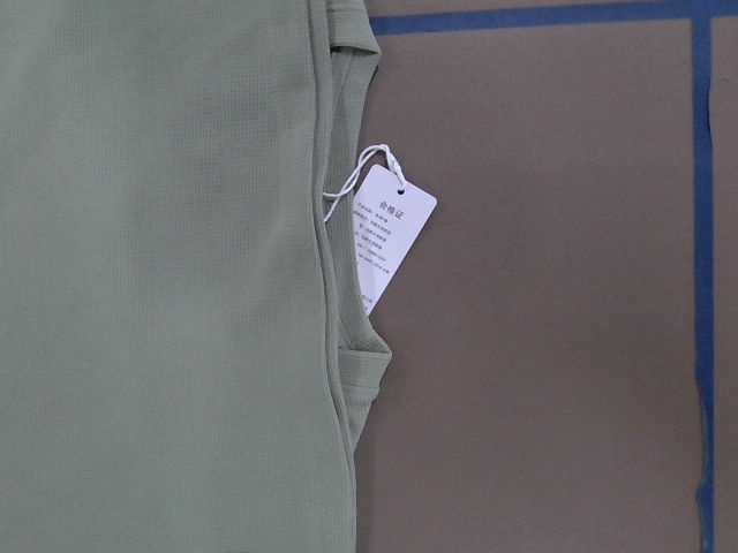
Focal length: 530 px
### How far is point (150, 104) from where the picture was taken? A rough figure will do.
0.29m

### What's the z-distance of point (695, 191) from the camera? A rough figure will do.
0.28m

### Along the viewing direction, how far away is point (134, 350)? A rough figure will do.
0.29m

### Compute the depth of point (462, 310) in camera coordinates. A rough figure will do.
0.29m

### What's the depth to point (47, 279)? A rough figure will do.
0.29m

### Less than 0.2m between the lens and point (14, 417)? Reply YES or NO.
NO

